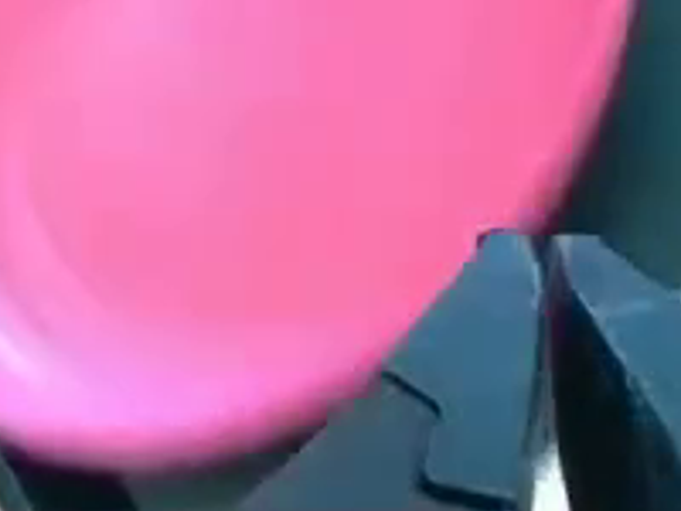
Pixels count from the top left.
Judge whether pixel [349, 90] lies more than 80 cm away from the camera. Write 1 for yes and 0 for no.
0

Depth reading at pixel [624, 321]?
About 8.2 cm

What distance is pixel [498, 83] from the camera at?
About 28.8 cm

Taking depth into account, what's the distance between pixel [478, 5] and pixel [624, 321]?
About 23.3 cm

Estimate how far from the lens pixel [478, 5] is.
About 30.2 cm

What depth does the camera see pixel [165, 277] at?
About 32.4 cm

